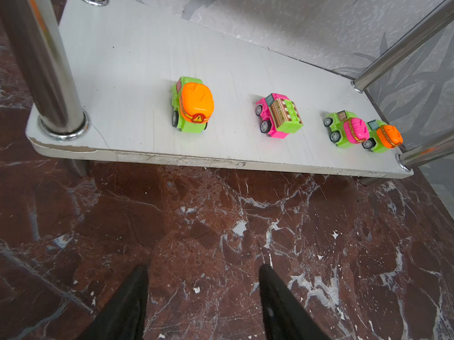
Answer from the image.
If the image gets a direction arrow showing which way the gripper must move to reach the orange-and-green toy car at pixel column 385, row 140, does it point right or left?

right

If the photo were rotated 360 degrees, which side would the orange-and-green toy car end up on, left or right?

right

